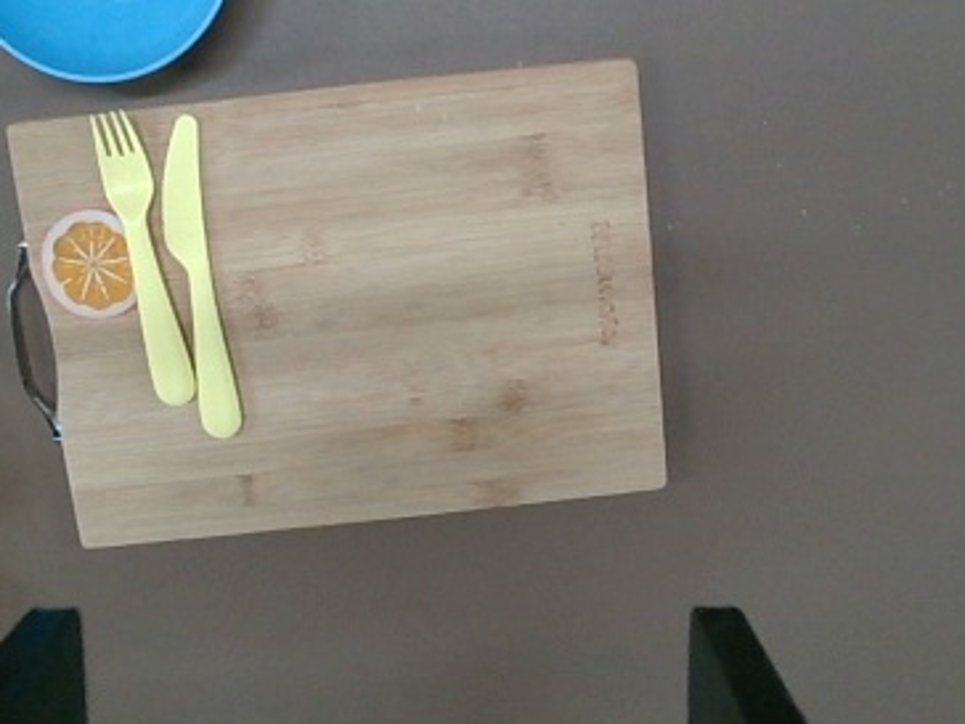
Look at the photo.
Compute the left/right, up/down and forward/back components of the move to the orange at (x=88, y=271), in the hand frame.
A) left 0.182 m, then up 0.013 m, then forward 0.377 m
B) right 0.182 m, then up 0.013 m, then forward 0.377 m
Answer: A
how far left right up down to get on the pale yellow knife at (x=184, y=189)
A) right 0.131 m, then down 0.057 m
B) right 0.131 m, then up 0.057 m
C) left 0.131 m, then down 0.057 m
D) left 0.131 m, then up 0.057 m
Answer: D
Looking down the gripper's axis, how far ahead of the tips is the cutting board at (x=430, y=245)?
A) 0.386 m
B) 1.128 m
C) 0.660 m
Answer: A
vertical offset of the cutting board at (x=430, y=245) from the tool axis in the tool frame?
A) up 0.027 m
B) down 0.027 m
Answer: A
